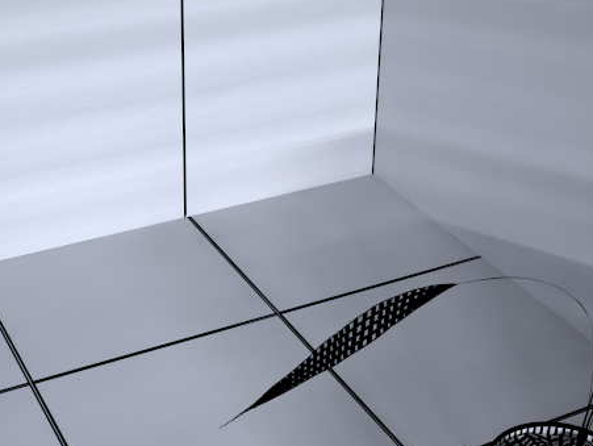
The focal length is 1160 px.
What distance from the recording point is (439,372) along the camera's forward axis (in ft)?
8.55

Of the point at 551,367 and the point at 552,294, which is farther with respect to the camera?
the point at 552,294

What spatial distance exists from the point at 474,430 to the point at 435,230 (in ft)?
2.70

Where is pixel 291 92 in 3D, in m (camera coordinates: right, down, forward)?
(-0.01, -0.36, 3.17)

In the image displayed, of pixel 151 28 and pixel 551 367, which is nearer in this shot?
pixel 551 367

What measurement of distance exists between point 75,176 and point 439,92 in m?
0.97

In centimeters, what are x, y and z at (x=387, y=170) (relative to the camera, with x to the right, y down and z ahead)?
(26, -15, 337)

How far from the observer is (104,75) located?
2867 mm

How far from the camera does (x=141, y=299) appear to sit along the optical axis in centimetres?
282

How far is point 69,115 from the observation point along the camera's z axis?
9.42ft

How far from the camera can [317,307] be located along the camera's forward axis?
2818mm

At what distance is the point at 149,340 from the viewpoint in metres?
2.68

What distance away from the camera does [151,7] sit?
285cm

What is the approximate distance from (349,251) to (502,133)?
0.51 m

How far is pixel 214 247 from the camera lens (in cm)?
304

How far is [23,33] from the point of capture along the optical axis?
271 cm

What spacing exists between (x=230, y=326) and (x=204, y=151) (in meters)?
0.58

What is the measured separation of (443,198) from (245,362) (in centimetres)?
82

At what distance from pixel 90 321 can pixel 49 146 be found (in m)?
0.46

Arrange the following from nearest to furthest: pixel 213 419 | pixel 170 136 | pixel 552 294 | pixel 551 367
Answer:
pixel 213 419 → pixel 551 367 → pixel 552 294 → pixel 170 136

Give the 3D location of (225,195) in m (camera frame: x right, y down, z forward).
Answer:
(-0.20, -0.08, 3.22)

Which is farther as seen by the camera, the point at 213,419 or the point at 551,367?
the point at 551,367

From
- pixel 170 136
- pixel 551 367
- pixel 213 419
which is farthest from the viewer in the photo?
pixel 170 136
